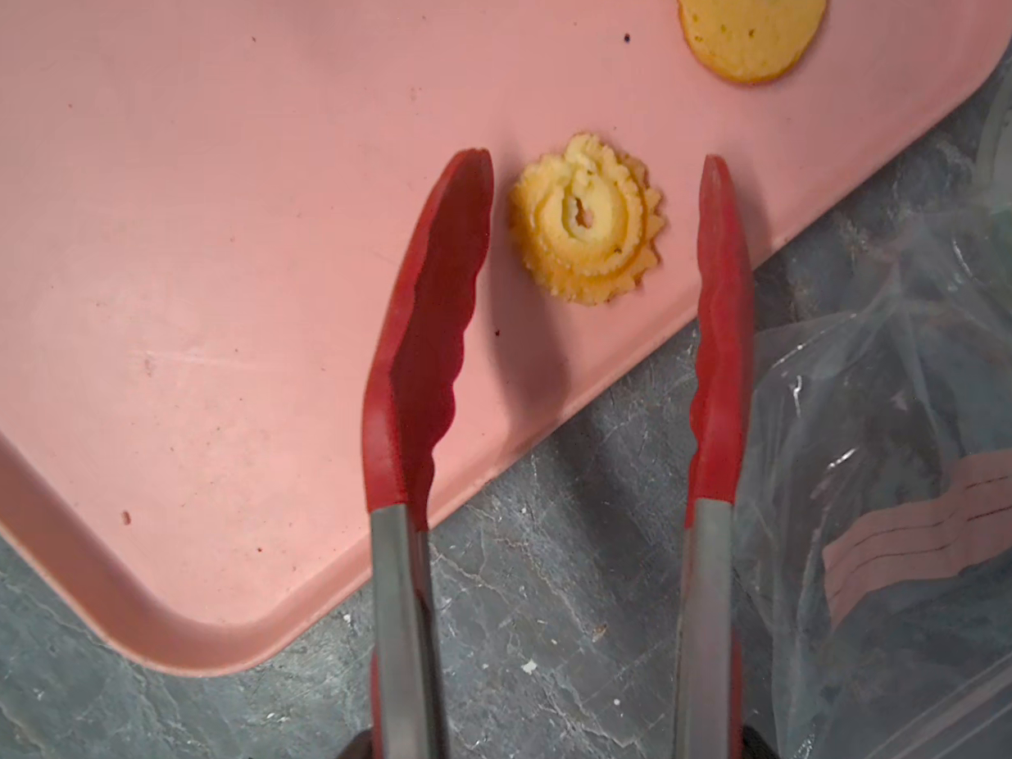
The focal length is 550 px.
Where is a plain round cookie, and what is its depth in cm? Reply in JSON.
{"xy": [748, 25], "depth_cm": 14.7}
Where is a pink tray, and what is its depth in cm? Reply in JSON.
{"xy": [109, 185], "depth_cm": 14.2}
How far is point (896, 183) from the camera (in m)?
0.167
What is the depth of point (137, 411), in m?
0.152
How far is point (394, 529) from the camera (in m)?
0.093
